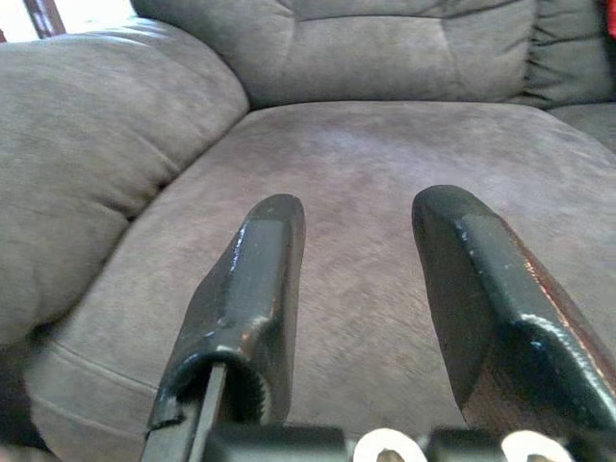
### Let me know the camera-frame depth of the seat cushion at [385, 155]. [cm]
39.8

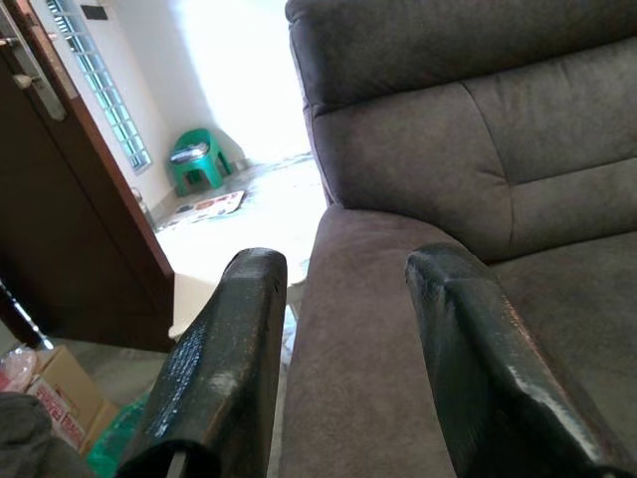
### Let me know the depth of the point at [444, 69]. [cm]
68.2

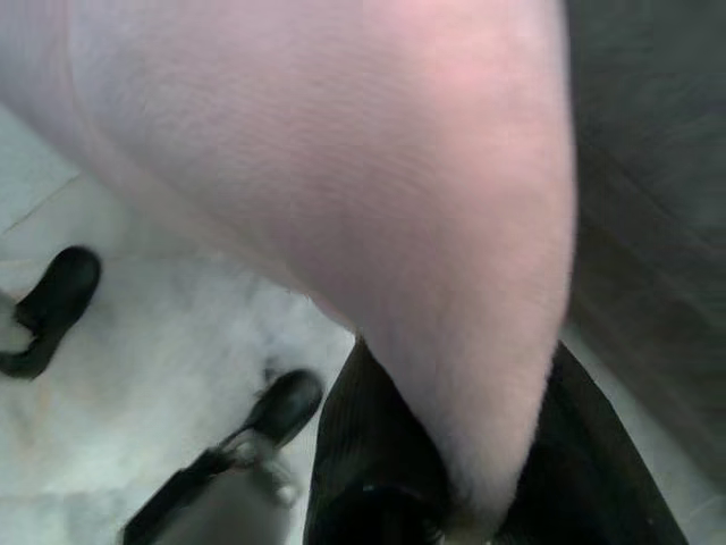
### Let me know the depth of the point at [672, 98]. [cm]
29.3

